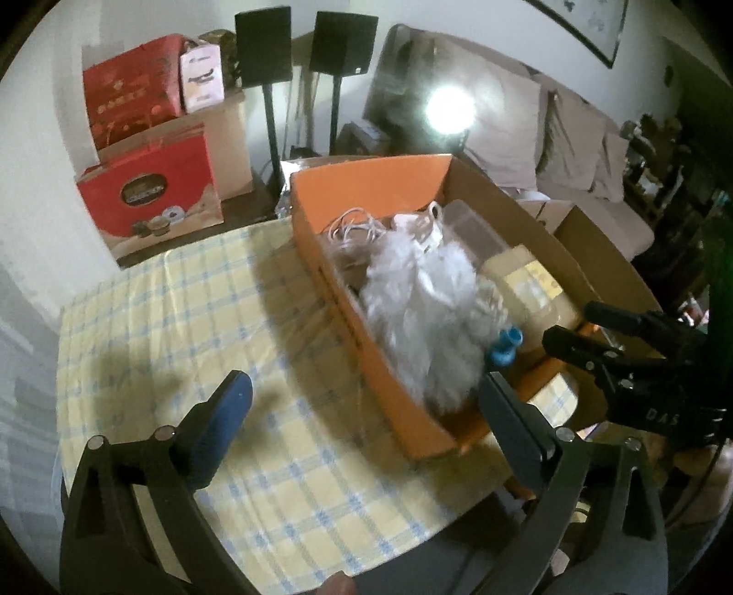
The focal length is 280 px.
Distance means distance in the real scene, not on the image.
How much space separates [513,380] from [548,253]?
15.7 centimetres

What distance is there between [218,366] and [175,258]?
17.0 cm

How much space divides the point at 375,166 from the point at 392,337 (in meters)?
0.24

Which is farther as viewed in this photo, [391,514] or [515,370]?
[515,370]

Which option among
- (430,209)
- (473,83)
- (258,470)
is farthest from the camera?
(473,83)

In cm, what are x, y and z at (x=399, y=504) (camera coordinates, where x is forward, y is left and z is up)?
(18.5, -2.9, -17.1)

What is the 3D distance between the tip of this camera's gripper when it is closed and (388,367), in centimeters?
4.0

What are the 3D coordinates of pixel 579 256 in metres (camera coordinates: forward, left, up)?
(0.460, -0.444, 0.081)

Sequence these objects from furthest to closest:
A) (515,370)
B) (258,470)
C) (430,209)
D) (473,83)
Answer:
(473,83) > (430,209) > (515,370) > (258,470)

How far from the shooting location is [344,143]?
1034 millimetres

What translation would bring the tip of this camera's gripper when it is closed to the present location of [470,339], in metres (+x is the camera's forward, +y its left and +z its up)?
(0.034, -0.066, 0.008)

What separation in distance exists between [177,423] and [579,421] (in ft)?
1.55

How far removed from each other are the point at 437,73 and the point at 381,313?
91.4cm

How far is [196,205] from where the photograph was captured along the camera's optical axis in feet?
1.76

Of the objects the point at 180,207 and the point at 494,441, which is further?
the point at 180,207

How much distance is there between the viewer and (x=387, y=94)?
2.854 ft

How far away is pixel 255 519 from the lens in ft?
0.54

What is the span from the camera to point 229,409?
8.7 cm

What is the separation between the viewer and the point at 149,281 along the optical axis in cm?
28.2

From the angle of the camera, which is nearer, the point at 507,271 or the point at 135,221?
the point at 507,271

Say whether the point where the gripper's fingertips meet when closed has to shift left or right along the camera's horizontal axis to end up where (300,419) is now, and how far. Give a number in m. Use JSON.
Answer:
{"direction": "left", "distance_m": 0.055}

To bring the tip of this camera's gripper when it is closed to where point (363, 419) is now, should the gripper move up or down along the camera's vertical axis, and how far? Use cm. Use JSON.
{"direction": "down", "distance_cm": 7.3}

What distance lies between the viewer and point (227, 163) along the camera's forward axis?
1.914ft

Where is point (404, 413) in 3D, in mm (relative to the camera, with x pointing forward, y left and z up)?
(178, -27, -79)

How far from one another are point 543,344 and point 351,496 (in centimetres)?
18.4

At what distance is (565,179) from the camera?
1068 mm

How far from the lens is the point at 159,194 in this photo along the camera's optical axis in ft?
1.52
